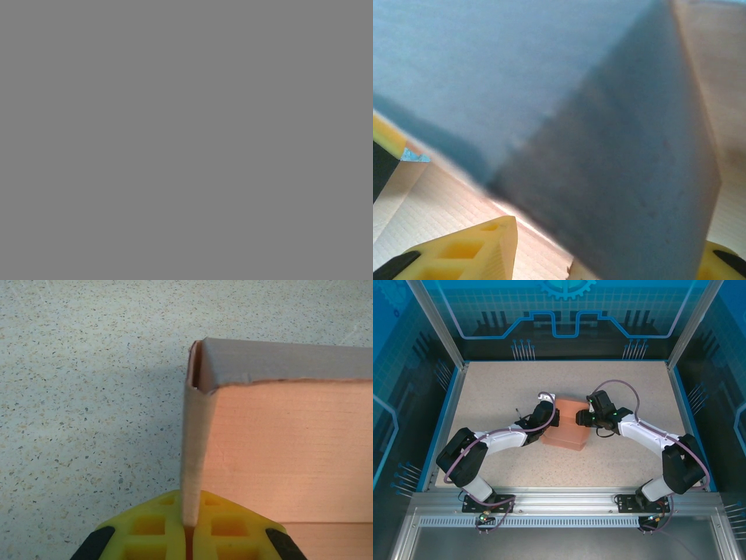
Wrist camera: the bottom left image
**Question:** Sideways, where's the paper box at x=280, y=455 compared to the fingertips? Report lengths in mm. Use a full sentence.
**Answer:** To line the gripper up with the paper box at x=280, y=455, it needs to move 42 millimeters to the right.

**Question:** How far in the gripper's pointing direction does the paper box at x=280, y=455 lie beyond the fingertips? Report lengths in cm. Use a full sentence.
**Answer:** Only counting the approach direction, the paper box at x=280, y=455 is forward of the fingertip plane by 1.9 centimeters.

